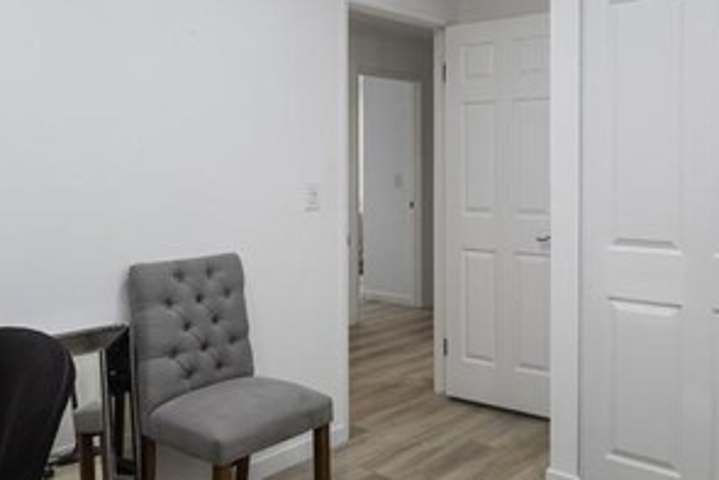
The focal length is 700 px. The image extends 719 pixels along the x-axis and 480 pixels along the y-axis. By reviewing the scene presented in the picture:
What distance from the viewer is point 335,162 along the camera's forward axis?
335cm

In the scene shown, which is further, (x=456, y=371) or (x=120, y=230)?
(x=456, y=371)

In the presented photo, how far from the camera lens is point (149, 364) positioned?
8.81 feet

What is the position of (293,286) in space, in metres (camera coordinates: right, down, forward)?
(-0.27, 0.20, 3.26)

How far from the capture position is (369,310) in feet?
21.3

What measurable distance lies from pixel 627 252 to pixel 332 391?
1.56m

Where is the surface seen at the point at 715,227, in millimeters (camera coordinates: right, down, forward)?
(1265, -40, 2338)

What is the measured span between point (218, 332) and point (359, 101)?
13.4ft

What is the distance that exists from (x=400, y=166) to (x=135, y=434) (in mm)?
4137

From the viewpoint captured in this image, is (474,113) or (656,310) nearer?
(656,310)

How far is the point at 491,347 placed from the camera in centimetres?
390

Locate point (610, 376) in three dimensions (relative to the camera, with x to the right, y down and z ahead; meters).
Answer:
(0.99, 0.53, 2.70)

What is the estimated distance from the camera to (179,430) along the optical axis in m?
2.51

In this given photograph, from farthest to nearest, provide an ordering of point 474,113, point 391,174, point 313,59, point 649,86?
point 391,174 → point 474,113 → point 313,59 → point 649,86

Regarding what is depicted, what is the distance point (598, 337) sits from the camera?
8.91 feet

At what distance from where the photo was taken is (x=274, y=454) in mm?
3256

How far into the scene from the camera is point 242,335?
9.58ft

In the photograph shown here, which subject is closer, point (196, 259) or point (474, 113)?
point (196, 259)

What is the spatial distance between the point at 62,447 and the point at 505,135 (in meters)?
2.42

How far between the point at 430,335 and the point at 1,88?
3820 mm

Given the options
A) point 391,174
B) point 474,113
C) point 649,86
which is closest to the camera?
point 649,86

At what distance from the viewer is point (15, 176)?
7.97 ft

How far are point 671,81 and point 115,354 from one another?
2.22m
